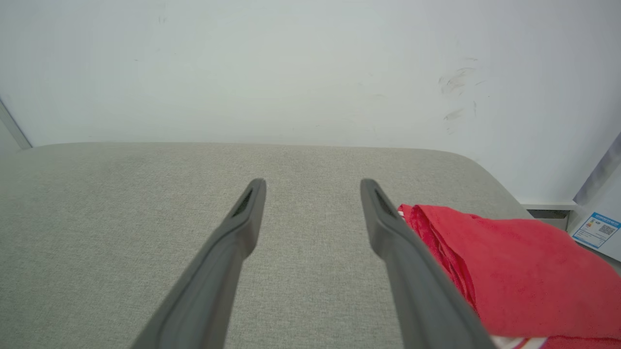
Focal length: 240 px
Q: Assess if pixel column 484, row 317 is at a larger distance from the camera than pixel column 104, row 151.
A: No
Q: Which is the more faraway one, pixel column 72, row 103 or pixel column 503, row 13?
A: Pixel column 72, row 103
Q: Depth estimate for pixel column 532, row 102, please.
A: Around 60.7 centimetres
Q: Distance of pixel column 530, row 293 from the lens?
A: Around 21.2 centimetres
